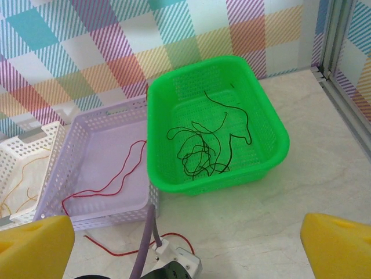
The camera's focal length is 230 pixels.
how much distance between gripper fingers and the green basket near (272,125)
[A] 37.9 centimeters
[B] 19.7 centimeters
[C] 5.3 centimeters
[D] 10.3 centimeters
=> A
